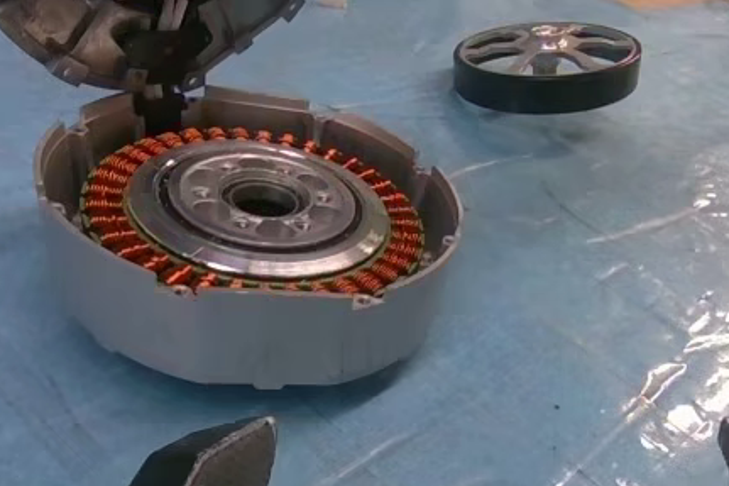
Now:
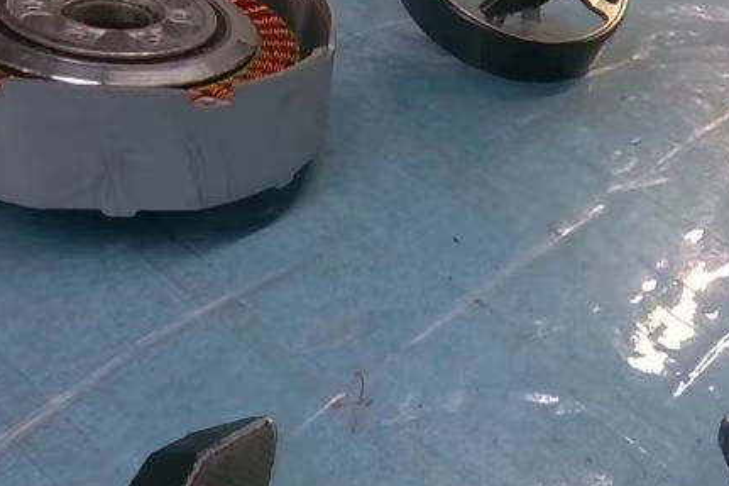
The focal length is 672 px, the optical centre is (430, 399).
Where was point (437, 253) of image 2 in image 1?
[540, 420]
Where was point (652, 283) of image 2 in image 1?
out of view
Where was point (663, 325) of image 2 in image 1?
out of view
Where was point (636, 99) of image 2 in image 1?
[703, 250]
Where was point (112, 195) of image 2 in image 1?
[266, 373]
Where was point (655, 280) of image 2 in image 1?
out of view
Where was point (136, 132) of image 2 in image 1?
[297, 325]
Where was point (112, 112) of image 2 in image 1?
[281, 310]
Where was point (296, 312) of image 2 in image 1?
[422, 483]
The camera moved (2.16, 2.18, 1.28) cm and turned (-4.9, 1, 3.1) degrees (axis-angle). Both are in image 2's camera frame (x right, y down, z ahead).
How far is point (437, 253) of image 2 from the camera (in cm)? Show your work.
In image 1: (540, 420)
Lens distortion: small
Corrected for the turn = (540, 420) rotated by (4.9, -1, -3.1) degrees = (528, 357)
Parallax in y = 357 - 253 = 104 px
Pixels from centre = 357 - 399 = -42 px
Depth = (focal length × move down - pixels from centre × move ahead) / parallax = (672 × 2.18 - (-42) × 1.28) / 104 = (1464.96 - (-53.76)) / 104 = 1518.72 / 104 = 14.6 cm
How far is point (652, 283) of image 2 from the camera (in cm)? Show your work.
In image 1: out of view, so can't triangulate
Depth ≈ 15.8 cm
